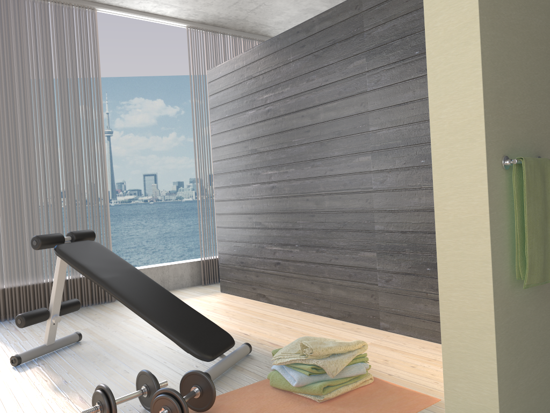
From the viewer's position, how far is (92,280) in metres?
2.58

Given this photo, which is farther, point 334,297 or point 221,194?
point 221,194

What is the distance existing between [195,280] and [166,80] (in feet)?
99.5

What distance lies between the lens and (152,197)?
33.0 m

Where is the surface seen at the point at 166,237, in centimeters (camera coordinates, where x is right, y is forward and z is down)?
(-754, 3318, 215)

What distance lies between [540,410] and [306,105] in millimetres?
2417

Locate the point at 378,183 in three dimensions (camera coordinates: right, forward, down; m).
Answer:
(0.65, 2.99, -0.14)

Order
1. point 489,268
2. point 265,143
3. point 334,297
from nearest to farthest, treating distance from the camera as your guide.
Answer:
point 489,268 → point 334,297 → point 265,143

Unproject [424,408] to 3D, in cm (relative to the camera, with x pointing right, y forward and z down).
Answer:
(60, 191, 81)

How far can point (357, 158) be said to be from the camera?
311 centimetres

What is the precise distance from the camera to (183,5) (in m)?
4.54

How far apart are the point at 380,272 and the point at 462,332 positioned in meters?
1.41

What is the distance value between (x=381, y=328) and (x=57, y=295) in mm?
2021

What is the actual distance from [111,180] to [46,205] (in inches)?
1183

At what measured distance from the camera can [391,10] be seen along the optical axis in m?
2.83

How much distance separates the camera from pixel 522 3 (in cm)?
168

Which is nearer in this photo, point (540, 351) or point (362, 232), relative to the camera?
point (540, 351)

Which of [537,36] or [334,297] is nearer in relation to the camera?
[537,36]

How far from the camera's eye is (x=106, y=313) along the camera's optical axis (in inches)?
157

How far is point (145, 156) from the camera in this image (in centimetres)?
3294

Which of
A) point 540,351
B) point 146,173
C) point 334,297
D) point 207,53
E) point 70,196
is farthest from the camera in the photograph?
point 146,173

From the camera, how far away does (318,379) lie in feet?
6.75

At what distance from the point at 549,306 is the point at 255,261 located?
264 cm
